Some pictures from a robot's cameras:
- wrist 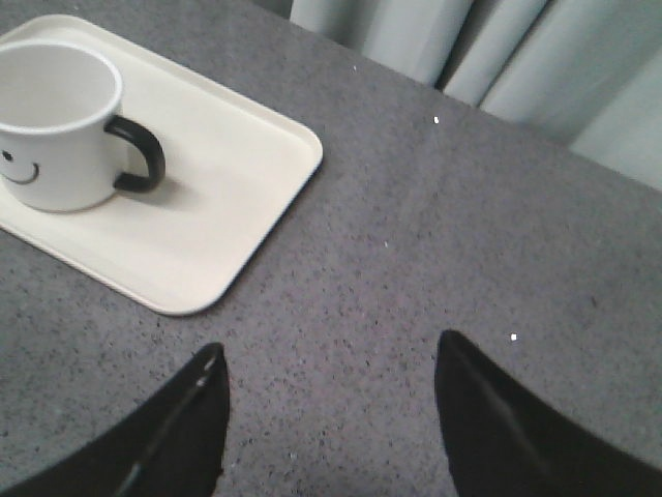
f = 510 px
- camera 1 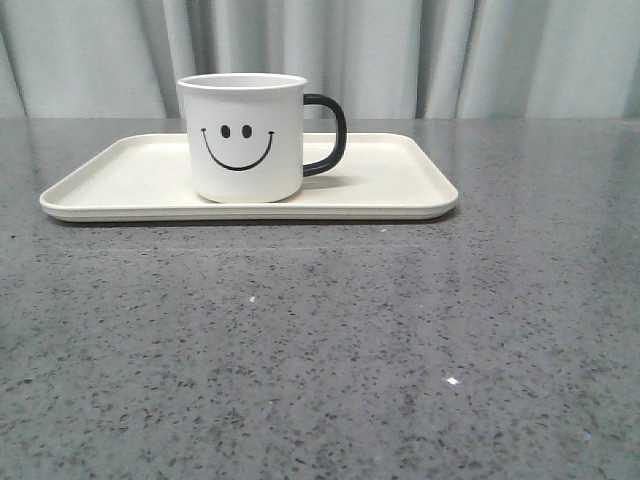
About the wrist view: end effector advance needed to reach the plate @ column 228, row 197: 29.8 centimeters.
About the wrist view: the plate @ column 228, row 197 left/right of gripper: Left.
